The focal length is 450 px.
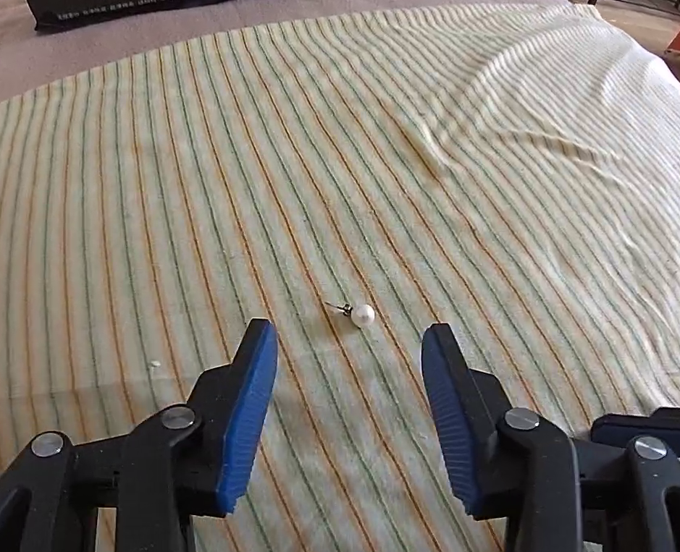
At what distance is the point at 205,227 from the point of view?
0.572ft

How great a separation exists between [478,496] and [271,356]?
2.57 inches

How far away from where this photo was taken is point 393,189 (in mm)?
198

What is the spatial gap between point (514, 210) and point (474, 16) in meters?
0.228

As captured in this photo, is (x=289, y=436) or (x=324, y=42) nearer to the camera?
(x=289, y=436)

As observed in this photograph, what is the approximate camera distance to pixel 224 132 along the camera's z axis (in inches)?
8.21

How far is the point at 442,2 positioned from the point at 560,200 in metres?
0.249

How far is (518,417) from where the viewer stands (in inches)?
3.13

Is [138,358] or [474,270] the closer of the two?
[138,358]

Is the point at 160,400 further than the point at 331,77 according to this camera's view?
No

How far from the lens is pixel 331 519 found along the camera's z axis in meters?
0.122

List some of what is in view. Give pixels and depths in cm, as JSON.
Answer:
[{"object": "small white pearl stud earring", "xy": [362, 316], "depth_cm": 15.7}, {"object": "yellow striped cloth", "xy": [489, 199], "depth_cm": 20.0}]

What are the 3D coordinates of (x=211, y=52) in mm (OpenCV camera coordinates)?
(-82, -138, 247)

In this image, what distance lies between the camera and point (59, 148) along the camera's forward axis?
0.190 meters

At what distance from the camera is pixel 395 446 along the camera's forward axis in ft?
0.448

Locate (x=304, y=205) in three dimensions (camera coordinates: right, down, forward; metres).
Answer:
(-0.015, -0.029, 0.187)

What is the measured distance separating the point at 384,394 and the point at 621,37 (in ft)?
1.527

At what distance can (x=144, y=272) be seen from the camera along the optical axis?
160 millimetres
